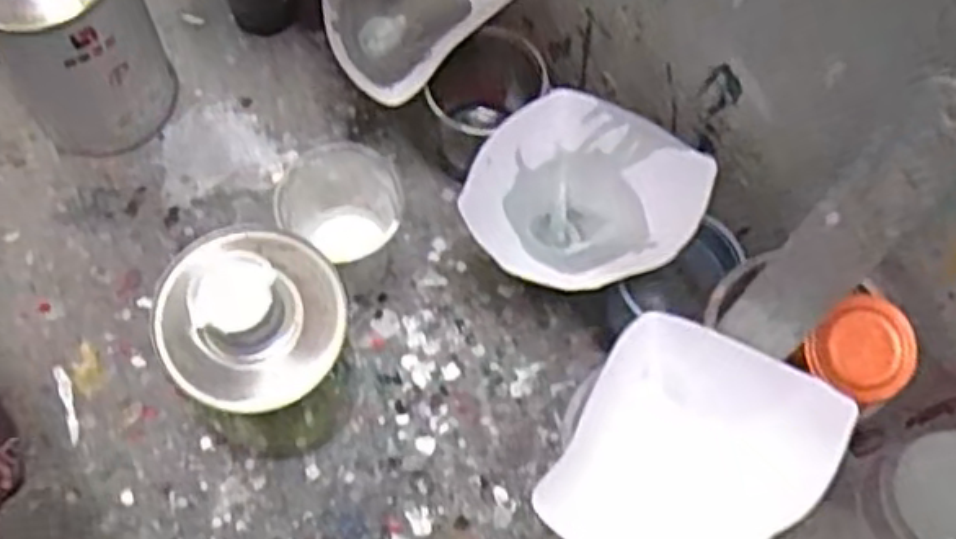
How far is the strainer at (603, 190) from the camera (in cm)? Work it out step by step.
Edge pixels: (480, 148), (682, 250)
Real size: about 12.7 cm
Size in pixels = sqrt((682 - 480)^2 + (250 - 148)^2) = 226 px
Focal length: about 1000 px
Distance from the camera = focal length * real size / size in pixels = 1000 * 12.7 / 226 = 56.2 cm
